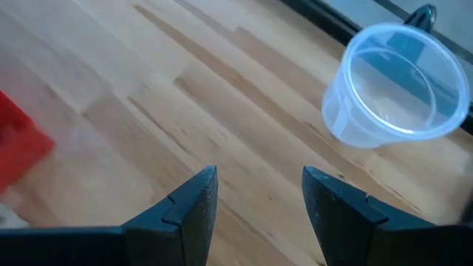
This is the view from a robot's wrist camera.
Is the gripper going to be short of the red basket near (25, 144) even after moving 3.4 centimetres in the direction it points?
Yes.
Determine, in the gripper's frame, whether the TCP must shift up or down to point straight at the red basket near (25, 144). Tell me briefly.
You'd move down.
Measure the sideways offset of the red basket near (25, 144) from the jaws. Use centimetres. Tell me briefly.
Probably 18.9 centimetres to the left.
